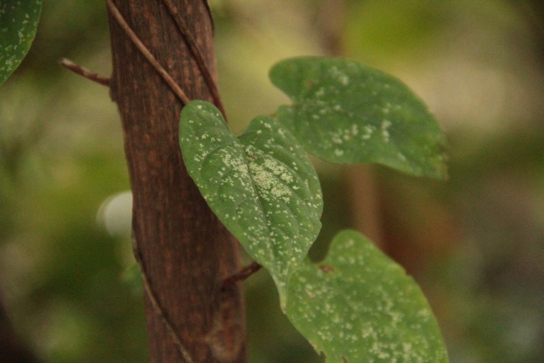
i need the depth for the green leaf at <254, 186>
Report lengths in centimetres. 22.0
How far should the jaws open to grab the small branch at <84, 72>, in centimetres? 0.3
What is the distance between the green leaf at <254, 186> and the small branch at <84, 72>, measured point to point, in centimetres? 7.0
